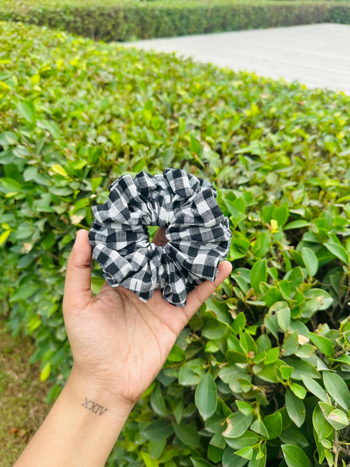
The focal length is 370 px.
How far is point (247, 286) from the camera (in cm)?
31.1
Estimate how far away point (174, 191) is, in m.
0.292
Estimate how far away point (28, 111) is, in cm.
39.8
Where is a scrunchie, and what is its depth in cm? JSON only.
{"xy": [182, 235], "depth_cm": 28.2}
